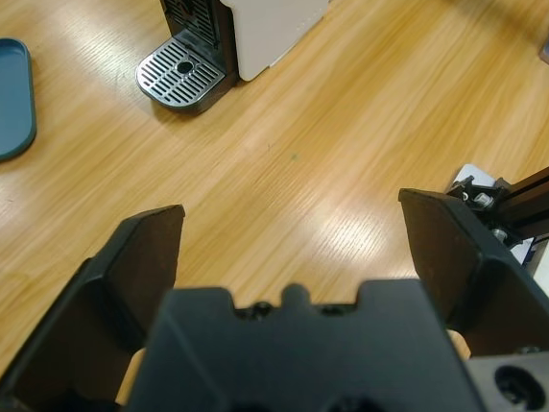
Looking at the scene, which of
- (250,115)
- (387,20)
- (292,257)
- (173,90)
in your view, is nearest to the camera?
(292,257)

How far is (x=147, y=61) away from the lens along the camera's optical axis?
1.123 ft

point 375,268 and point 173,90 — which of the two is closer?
point 375,268

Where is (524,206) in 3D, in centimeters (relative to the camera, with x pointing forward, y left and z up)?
(24.4, -22.4, 0.0)

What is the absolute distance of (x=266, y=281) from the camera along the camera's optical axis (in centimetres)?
28.9

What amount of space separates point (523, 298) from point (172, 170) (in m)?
0.321

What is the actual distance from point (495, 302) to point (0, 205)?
1.358ft

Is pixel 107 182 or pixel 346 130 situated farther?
pixel 346 130

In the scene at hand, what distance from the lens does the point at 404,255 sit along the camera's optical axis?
0.305 meters

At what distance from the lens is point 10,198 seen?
30.6 centimetres

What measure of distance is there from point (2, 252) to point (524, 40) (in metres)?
0.739

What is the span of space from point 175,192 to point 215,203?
0.148ft

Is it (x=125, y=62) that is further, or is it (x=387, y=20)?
(x=387, y=20)

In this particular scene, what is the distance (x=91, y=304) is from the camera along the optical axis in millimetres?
74

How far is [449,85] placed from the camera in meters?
0.391

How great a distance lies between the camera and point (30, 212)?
301 mm

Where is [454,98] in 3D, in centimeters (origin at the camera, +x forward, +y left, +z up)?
(38.4, -24.3, 14.5)

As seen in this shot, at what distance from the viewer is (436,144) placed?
0.357m

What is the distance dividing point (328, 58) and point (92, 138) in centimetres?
30.9

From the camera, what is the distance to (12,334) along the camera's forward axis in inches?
10.25

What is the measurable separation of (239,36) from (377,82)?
0.191 meters

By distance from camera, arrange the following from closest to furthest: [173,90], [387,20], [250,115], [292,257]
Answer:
[292,257] → [173,90] → [250,115] → [387,20]

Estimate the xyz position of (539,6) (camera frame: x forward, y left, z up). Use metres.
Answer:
(0.467, -0.451, 0.341)
